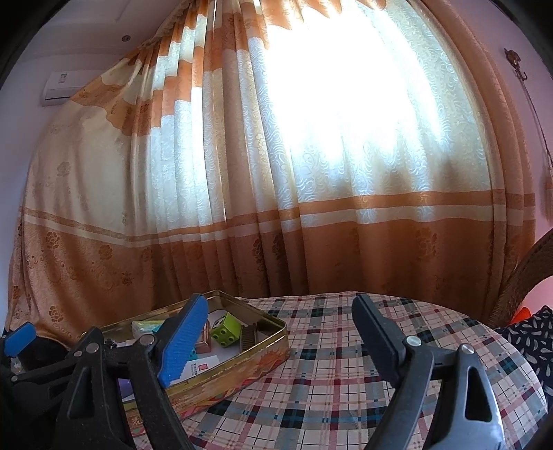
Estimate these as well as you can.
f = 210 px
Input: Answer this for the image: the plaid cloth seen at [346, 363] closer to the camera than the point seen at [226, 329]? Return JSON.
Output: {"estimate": true}
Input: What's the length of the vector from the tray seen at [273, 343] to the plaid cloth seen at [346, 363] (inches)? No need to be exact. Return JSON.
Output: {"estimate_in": 4}
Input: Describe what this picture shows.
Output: A black gripper with blue tips reaches over a table with a checked cloth, where an open box holds assorted small items in front of long curtains.
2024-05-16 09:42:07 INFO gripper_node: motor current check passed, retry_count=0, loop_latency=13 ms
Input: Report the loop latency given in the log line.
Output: 13 ms
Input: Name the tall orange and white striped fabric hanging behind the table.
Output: Curtains
